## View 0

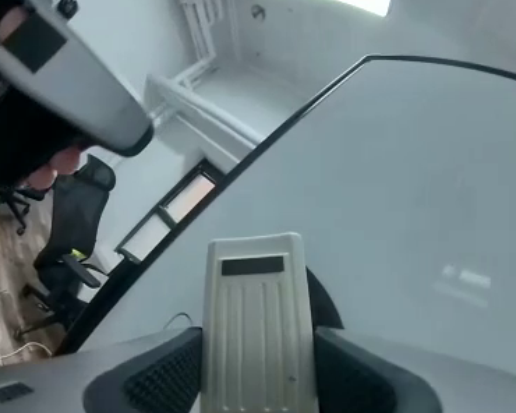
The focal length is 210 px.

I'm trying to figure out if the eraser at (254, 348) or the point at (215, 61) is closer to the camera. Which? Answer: eraser at (254, 348)
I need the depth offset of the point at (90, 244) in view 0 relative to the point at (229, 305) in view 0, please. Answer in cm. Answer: 106.6
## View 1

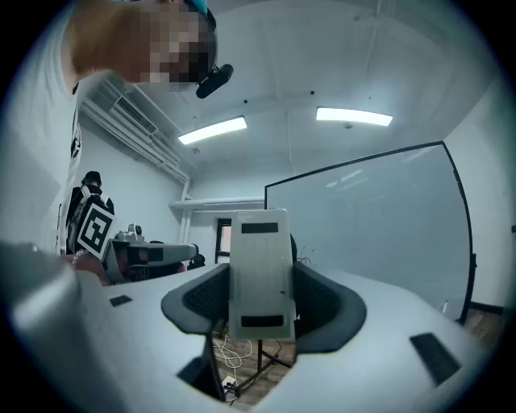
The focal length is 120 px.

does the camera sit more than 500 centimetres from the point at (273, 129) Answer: nope
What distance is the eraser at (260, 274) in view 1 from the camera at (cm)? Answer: 8.5
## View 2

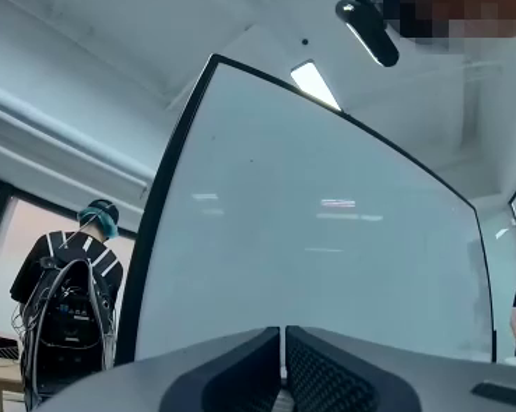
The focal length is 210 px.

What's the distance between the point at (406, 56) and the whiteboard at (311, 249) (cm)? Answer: 238.7
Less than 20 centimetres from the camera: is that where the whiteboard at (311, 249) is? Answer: nope
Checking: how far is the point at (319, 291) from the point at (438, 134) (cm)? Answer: 319.6
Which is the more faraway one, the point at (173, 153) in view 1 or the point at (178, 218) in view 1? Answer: point at (178, 218) in view 1
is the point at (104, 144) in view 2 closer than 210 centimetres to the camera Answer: yep
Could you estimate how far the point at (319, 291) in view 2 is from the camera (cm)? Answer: 27.9
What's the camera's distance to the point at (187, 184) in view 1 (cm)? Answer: 276.7
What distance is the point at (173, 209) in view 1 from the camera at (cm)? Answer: 273.2
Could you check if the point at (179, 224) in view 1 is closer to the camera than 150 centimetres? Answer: nope
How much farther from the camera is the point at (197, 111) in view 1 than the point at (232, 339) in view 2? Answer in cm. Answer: 160.5
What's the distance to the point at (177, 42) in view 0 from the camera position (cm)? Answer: 227.5
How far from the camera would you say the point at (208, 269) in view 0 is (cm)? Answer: 9.8
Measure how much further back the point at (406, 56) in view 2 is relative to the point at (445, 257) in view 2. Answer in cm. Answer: 109.7
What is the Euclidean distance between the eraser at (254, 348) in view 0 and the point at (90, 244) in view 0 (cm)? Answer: 155.1
